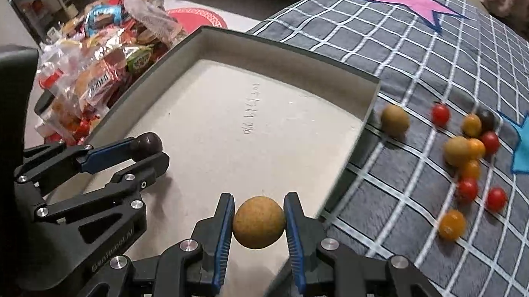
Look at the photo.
> How wide should I open the fingers to get around the tan round fruit?
approx. 2.7 cm
> Can you tell how far the tan round fruit is from the camera?
approx. 10.4 cm
> How far is the grey checked cloth from where the picture was taken?
approx. 21.3 cm
